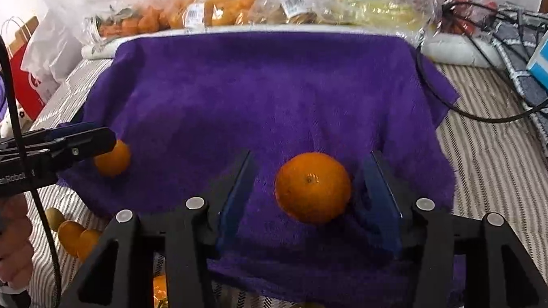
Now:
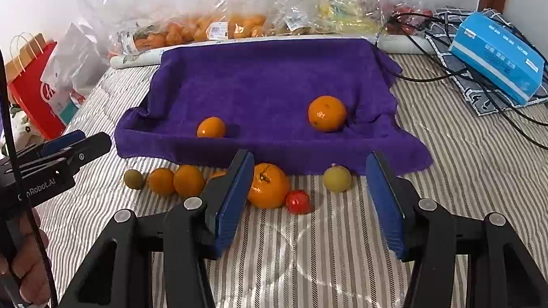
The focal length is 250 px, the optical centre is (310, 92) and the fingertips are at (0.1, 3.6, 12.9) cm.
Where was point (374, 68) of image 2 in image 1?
[414, 89]
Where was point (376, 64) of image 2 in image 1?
[418, 83]
